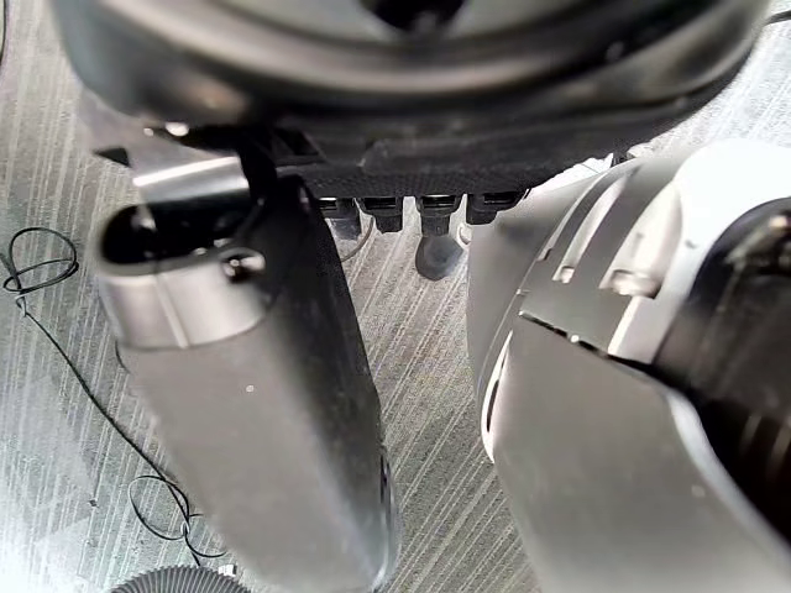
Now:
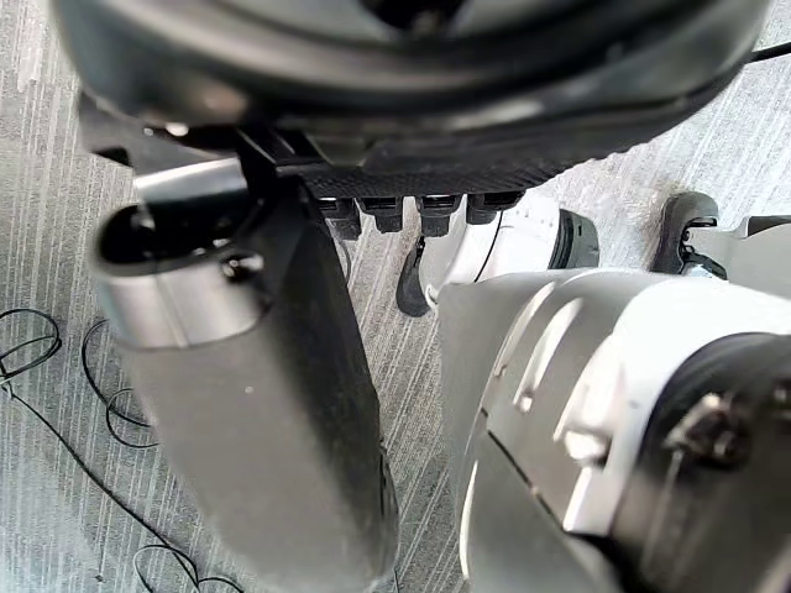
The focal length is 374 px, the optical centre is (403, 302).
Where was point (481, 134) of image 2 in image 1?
on the gripper
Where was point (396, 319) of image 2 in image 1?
[412, 281]
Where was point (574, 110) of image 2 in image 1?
on the gripper
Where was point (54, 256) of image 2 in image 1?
[79, 178]
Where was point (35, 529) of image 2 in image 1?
[35, 449]
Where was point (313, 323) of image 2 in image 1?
on the gripper
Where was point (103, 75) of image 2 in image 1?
on the gripper
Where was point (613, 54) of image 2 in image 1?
on the gripper
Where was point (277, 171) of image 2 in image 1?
on the gripper
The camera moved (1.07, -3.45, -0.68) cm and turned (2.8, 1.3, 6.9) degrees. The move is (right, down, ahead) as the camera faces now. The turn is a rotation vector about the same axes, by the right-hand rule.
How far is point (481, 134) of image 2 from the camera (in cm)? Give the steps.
In image 1: it moves with the camera, so can't triangulate
Estimated depth ≈ 5.6 cm
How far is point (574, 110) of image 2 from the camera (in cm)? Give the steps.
In image 1: it moves with the camera, so can't triangulate
Estimated depth ≈ 5.2 cm
